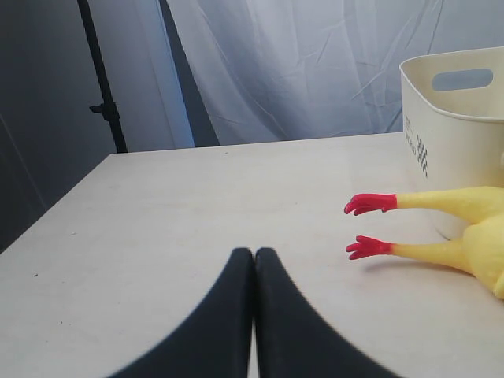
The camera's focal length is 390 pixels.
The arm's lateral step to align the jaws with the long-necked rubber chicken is 7.2 inches right.
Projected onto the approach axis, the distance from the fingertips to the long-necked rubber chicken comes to 6.9 inches.
